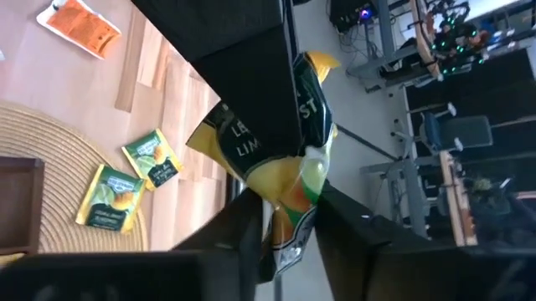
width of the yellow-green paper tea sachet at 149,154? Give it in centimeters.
6.3 cm

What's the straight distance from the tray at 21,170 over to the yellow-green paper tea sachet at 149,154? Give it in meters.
0.150 m

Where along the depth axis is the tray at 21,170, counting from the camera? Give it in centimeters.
27.4 cm

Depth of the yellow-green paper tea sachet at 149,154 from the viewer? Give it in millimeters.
403 mm

